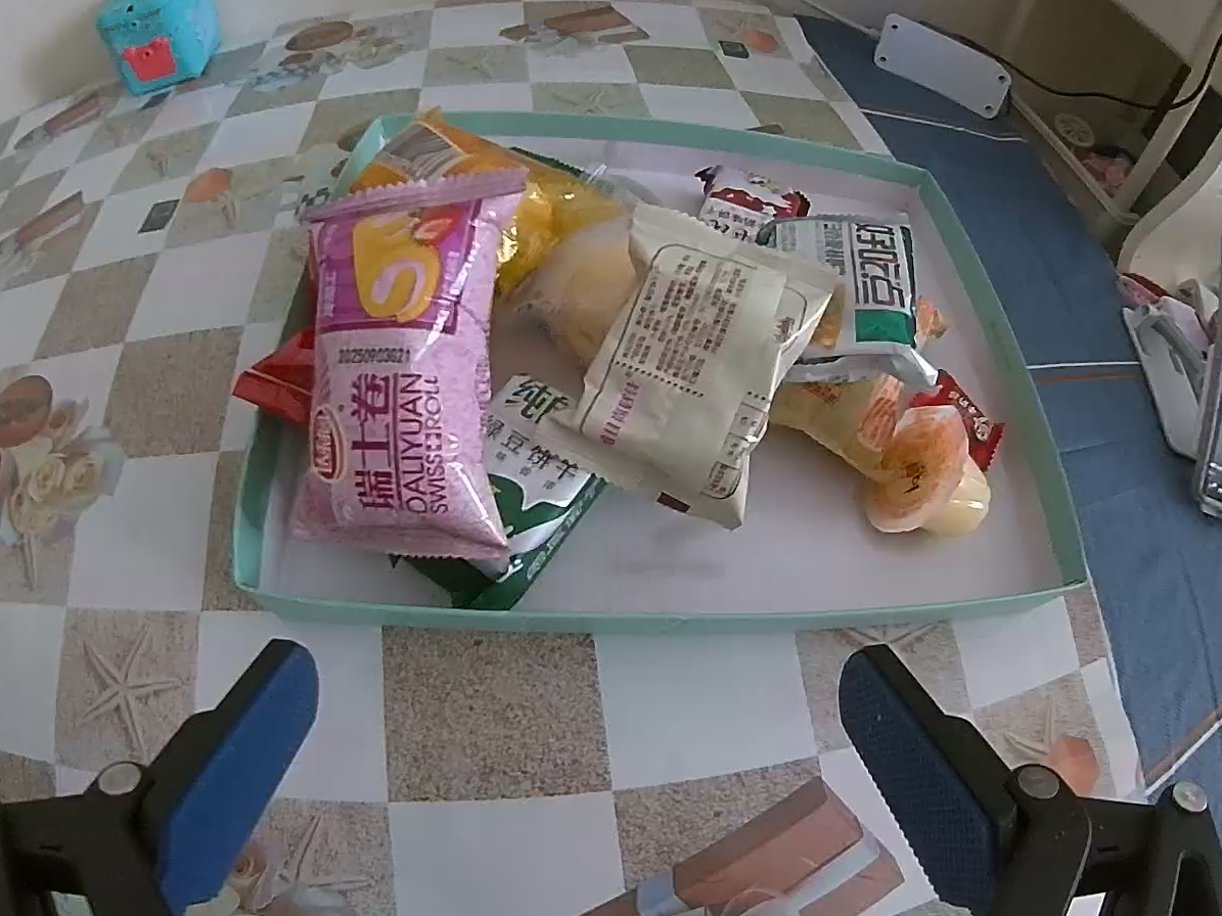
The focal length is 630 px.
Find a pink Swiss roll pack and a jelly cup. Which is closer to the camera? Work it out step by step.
Pink Swiss roll pack: at (404, 366), depth ≈ 14.5 cm
Jelly cup: at (920, 473), depth ≈ 19.0 cm
Compare the depths: 14.5 < 19.0
Closer: pink Swiss roll pack
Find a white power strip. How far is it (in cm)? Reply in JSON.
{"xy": [946, 64], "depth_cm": 37.5}
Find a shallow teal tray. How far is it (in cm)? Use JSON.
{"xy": [644, 616], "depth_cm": 17.2}
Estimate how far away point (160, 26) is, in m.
0.29
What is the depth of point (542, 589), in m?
0.20
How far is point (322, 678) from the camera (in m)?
0.18
